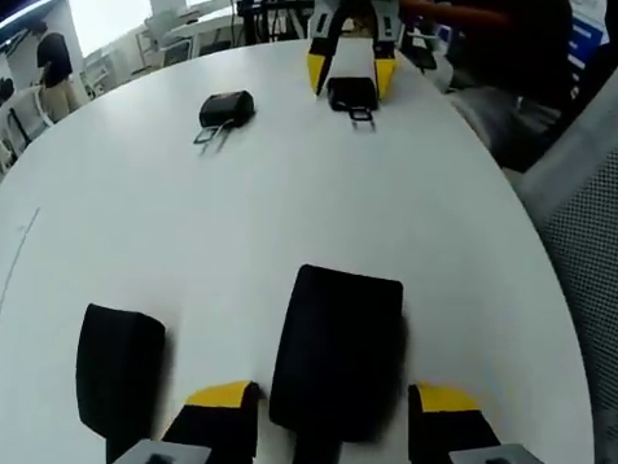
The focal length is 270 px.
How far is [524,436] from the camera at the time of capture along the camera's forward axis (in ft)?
0.27

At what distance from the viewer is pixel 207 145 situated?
0.25 metres

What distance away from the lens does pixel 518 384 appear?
10.1cm

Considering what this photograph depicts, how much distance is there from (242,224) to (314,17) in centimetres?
25.0

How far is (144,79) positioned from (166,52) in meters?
1.66

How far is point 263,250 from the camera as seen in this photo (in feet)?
0.55

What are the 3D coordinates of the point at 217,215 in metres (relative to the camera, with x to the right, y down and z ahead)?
(-0.066, -0.012, 0.189)

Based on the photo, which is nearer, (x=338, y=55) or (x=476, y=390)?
(x=476, y=390)

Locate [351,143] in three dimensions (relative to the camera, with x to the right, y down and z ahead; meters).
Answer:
(0.036, -0.077, 0.228)

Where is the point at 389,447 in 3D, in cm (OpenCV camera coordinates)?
(3.6, 10.1, 9.5)

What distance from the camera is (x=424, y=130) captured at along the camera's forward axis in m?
0.24

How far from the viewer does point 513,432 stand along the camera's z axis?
85 millimetres

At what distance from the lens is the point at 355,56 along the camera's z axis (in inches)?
15.14

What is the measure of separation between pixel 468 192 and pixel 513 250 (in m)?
0.06

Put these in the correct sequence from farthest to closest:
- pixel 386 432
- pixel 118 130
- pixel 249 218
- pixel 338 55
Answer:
pixel 338 55 > pixel 118 130 > pixel 249 218 > pixel 386 432

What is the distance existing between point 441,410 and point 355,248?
0.11m

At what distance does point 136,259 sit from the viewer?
172 millimetres

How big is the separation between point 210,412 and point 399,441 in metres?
0.09

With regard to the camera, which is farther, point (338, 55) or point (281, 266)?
point (338, 55)

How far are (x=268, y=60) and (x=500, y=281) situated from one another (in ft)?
1.49

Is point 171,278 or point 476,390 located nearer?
point 476,390

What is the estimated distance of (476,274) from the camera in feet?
0.48

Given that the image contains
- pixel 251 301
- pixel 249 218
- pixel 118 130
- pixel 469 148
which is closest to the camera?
pixel 251 301
